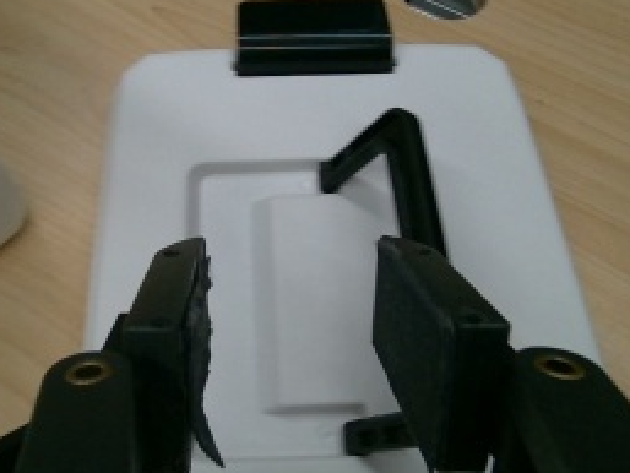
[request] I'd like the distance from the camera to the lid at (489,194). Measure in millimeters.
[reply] 209 mm
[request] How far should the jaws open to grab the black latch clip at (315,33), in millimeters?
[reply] 32 mm
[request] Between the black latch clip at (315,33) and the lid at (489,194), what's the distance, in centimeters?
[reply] 9.6 cm
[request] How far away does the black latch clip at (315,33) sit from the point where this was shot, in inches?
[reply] 8.7 in
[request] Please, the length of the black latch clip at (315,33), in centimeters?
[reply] 6.3 cm
